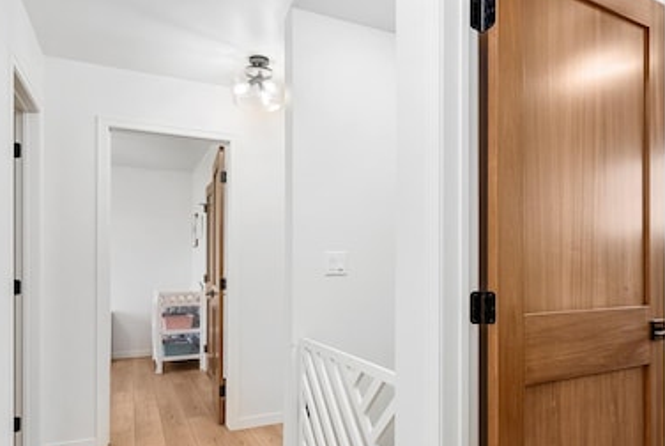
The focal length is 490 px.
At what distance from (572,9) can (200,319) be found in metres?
4.98

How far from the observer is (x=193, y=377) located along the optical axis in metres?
5.19

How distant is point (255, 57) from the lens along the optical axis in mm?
3297

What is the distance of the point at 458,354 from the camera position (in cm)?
125

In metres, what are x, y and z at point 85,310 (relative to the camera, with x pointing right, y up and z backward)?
(-1.58, -0.58, -3.24)

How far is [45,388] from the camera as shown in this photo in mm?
3073

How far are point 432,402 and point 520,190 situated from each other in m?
0.62

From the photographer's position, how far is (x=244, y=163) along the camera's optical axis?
3.73 meters

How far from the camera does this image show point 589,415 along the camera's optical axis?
4.56 feet

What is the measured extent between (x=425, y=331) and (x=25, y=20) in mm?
2758

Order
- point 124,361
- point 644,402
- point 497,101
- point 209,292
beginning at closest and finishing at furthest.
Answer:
point 497,101
point 644,402
point 209,292
point 124,361

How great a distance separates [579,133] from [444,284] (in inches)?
25.8

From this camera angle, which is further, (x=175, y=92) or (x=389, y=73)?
(x=175, y=92)

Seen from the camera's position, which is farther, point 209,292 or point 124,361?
point 124,361

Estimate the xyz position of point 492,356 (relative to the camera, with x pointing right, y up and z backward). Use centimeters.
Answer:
(43, -36, -123)

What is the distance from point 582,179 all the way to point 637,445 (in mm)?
920

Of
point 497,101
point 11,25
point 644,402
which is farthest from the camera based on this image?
point 11,25

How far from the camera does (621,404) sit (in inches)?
57.6

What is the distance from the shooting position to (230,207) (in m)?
3.65

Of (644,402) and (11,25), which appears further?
(11,25)

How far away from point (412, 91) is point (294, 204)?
1.26m

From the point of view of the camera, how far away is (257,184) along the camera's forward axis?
3.74 m

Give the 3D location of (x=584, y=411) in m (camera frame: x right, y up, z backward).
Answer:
(0.78, -0.58, -1.38)
